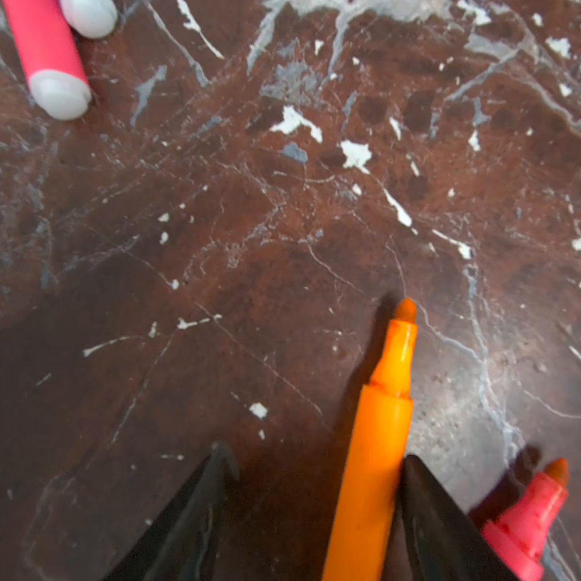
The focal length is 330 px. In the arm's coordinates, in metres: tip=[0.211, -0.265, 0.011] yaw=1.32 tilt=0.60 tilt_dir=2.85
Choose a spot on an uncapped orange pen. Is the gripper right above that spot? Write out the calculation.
Uncapped orange pen: pixel (381, 442)
Spot straight below the gripper: (309, 470)
Gap right in the image ≈ 0.020 m
Gap up in the image ≈ 0.010 m
Image right, in the arm's axes = (cos(yaw), sin(yaw)) = (cos(1.32), sin(1.32)) = (0.248, 0.969)
Image up, in the arm's axes = (-sin(yaw), cos(yaw)) = (-0.969, 0.248)
Move = gap right × image right + gap up × image up = 0.020 × (0.248, 0.969) + 0.010 × (-0.969, 0.248) = (-0.005, 0.022) m
Target = tip + move = (0.211, -0.265) + (-0.005, 0.022) = (0.206, -0.243) m
Distance to move = √((-0.005)² + 0.022²) = 0.023 m
Lined up (within 0.02 m)? 0.023 ≥ 0.02, so no
